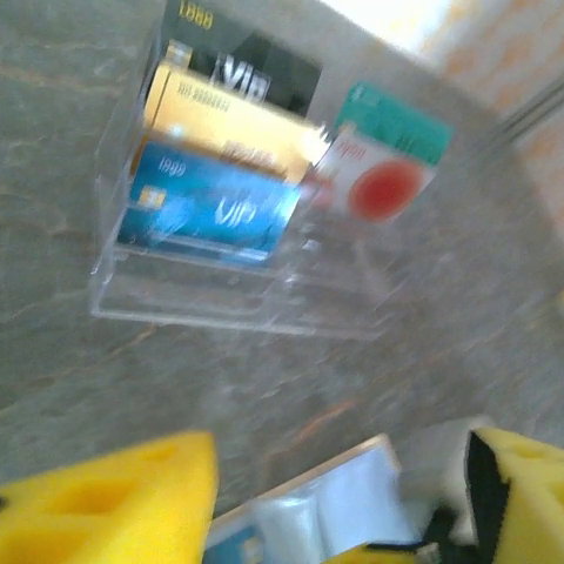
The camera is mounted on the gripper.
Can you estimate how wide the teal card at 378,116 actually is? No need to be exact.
Edge to edge, the teal card at 378,116 spans 27 mm.

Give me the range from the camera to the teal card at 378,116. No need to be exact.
The range from the camera to the teal card at 378,116 is 275 mm.

